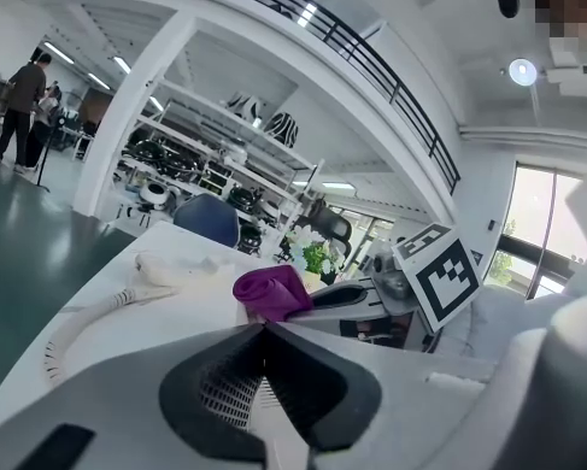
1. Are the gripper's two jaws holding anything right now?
No, the gripper's jaws are empty.
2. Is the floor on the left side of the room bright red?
No, it's dark green.
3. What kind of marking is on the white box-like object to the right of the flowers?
Black-and-white square marker patterns.
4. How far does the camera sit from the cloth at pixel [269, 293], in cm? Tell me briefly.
The cloth at pixel [269, 293] lies at roughly 18.6 centimetres from the camera.
